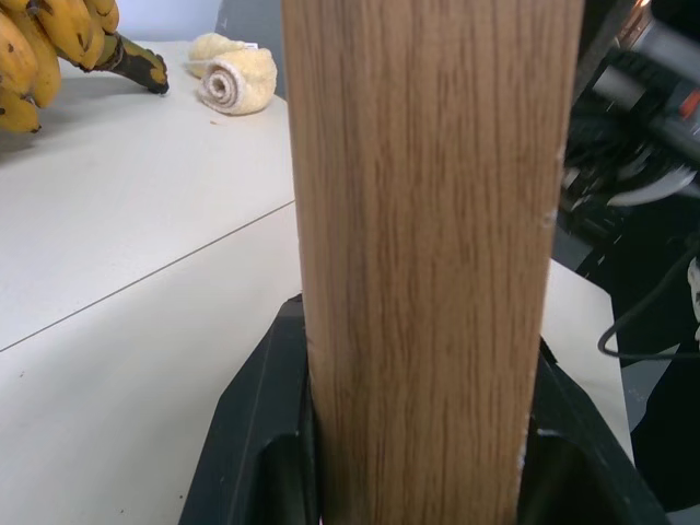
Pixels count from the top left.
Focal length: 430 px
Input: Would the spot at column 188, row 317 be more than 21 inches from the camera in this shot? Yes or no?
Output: no
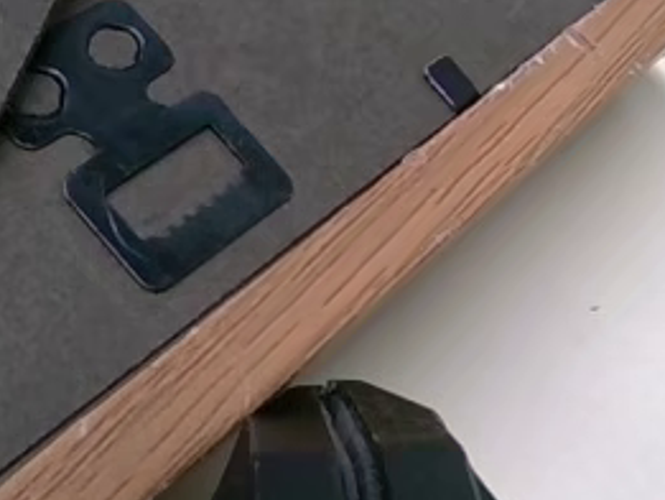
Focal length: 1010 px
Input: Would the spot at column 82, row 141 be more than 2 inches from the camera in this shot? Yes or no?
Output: yes
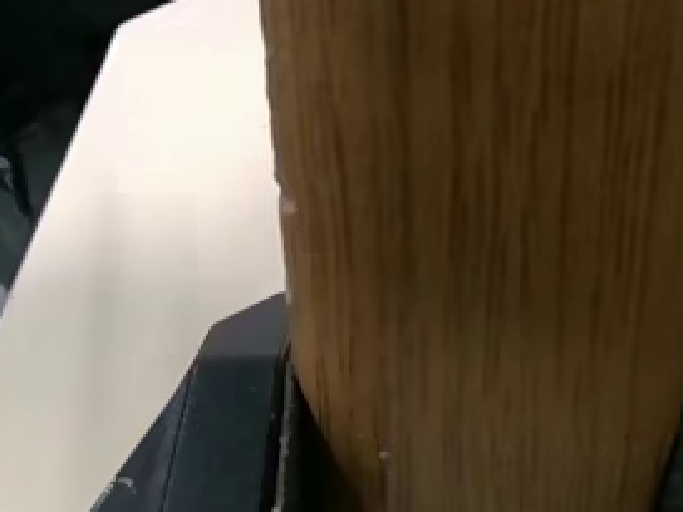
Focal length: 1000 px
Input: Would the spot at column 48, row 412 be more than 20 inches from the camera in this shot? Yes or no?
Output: no
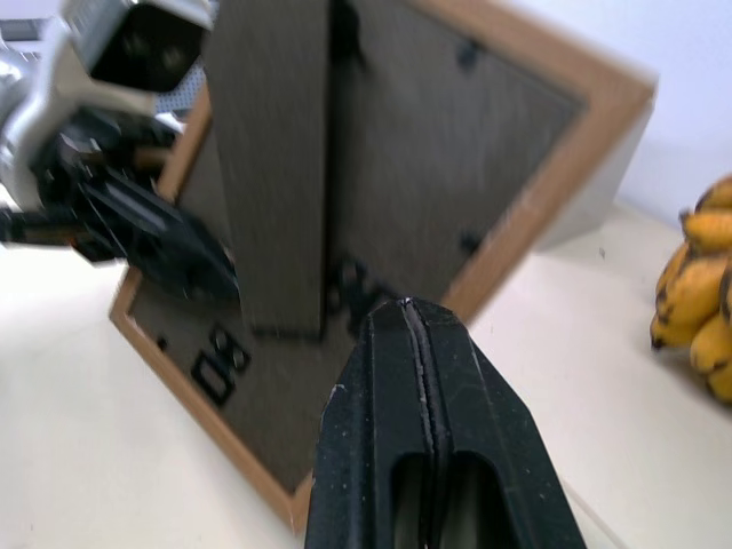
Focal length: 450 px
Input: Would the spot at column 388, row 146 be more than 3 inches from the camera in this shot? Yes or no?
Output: yes
